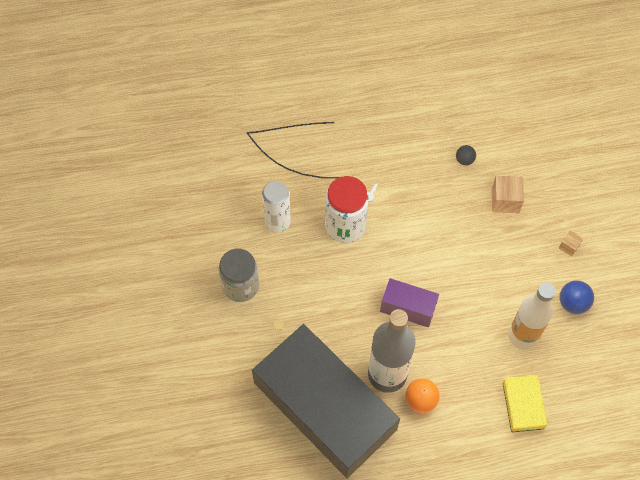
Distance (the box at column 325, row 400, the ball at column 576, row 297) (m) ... 0.53
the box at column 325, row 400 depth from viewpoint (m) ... 1.92
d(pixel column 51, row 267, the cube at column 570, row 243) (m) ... 1.04
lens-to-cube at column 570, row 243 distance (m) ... 2.11
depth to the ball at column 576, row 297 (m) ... 2.03
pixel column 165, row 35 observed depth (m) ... 2.36
